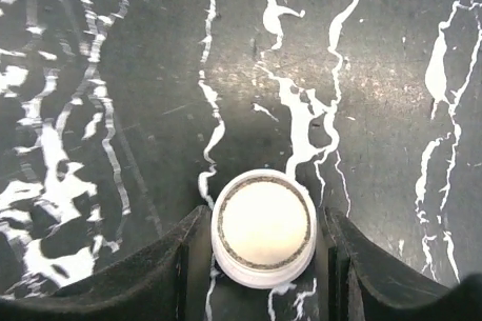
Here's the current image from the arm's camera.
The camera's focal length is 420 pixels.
### How far from the camera would you say the white round cap is? Roughly is fine.
15 cm.

